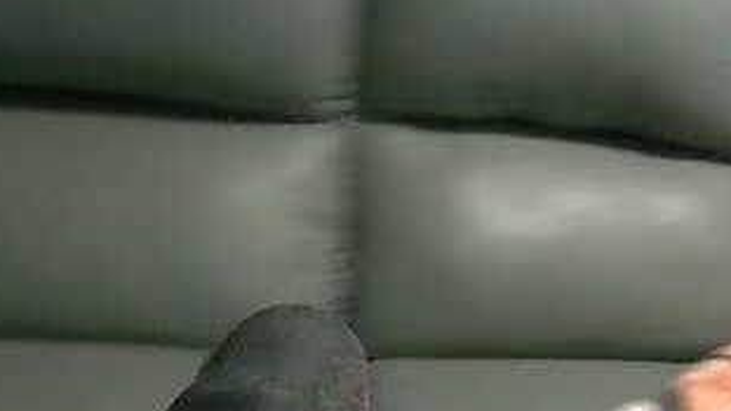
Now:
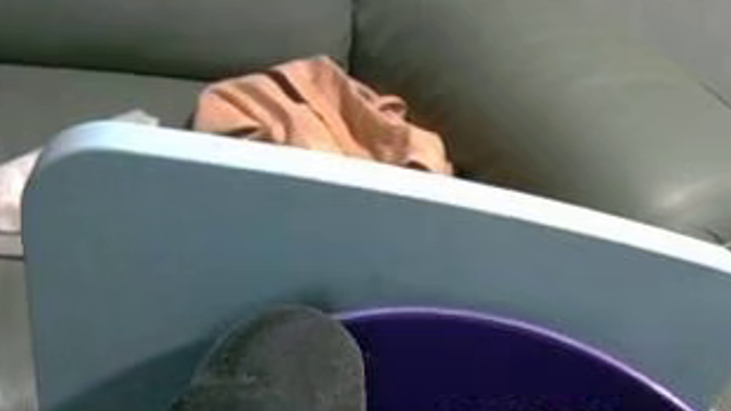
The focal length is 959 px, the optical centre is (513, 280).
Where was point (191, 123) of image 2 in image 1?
[675, 405]
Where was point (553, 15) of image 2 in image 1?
out of view
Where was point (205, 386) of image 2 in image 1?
on the gripper
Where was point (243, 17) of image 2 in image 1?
[698, 306]
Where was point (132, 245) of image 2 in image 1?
out of view
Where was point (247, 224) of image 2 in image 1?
out of view
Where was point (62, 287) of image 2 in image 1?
out of view
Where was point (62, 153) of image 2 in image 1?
out of view
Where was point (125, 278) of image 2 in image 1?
out of view
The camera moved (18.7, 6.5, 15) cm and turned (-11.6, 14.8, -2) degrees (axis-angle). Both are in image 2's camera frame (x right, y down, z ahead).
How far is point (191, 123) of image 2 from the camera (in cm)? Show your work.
In image 1: (675, 405)
Lens distortion: small
Without the rotation = (675, 405) rotated by (11.6, -14.8, 2) degrees = (424, 210)
Shift in x = 424 - 191 = 233 px
Pixels from centre = 424 - 513 = -89 px
Depth = (focal length * move right - pixels from centre * move ahead) / shift = (959 * 18.7 - (-89) * 15) / 233 = (17933.3 - (-1335)) / 233 = 19268.3 / 233 = 82.7 cm
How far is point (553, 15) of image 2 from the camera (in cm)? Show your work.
In image 1: out of view, so can't triangulate
Depth by eye ~ 91.3 cm
